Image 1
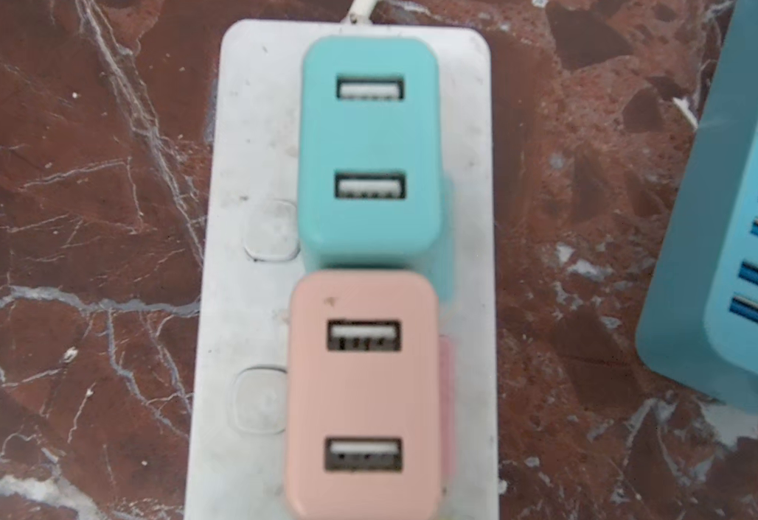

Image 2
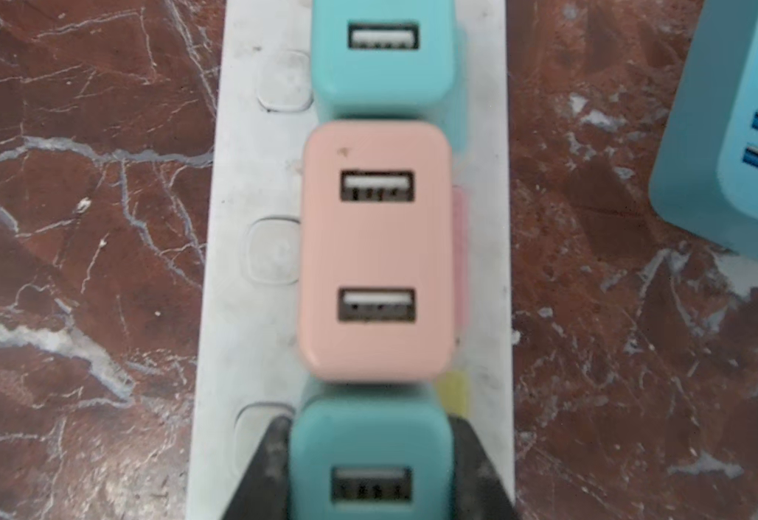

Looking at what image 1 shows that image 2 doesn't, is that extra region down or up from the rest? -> Up
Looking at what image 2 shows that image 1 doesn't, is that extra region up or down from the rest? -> Down
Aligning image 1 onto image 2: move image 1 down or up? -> Up
